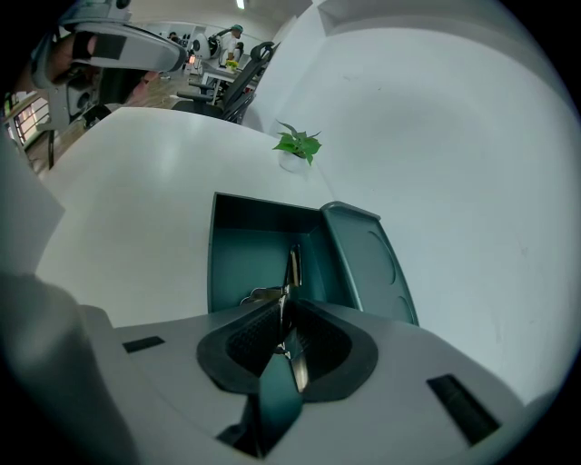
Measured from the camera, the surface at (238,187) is 0.205 m away.
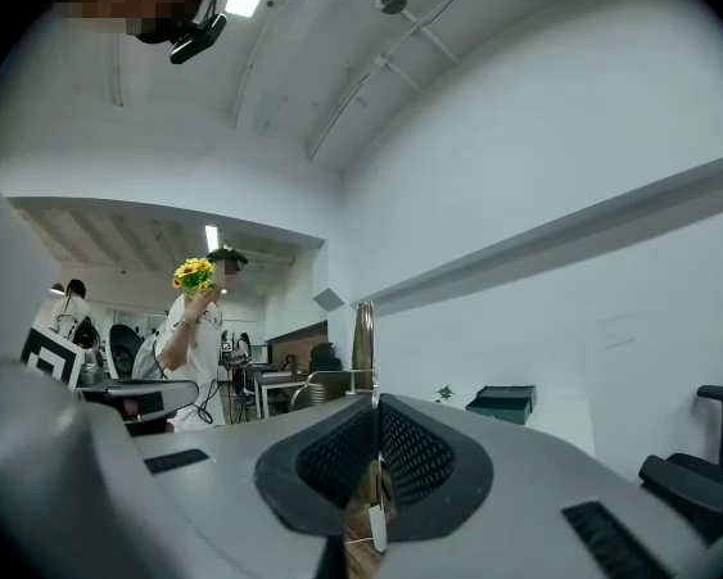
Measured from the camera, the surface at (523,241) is 0.727 m away.
